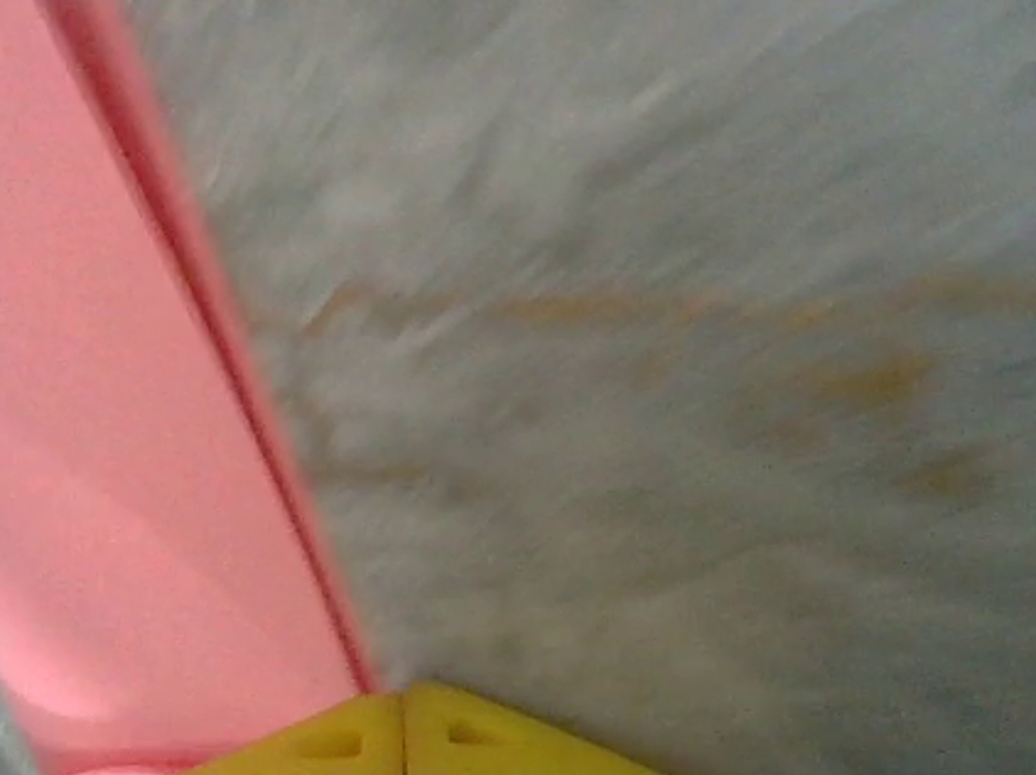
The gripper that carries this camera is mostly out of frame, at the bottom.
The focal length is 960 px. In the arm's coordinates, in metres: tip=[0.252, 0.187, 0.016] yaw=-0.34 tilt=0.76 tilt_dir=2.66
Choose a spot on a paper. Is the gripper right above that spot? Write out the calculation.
Paper: at (47, 400)
Where the gripper would land: (422, 725)
Gap right in the image: about -0.061 m
Gap up in the image: about 0.021 m
Image right, in the arm's axes = (cos(yaw), sin(yaw)) = (cos(-0.34), sin(-0.34)) = (0.943, -0.333)
Image up, in the arm's axes = (-sin(yaw), cos(yaw)) = (0.333, 0.943)
Move = gap right * image right + gap up * image up = -0.061 * (0.943, -0.333) + 0.021 * (0.333, 0.943) = (-0.051, 0.040) m
New position = tip + move = (0.252, 0.187) + (-0.051, 0.040) = (0.201, 0.227) m
Length of the move = sqrt((-0.051)^2 + 0.040^2) = 0.065 m
Lined up (within 0.02 m)? 0.065 >= 0.02, so no
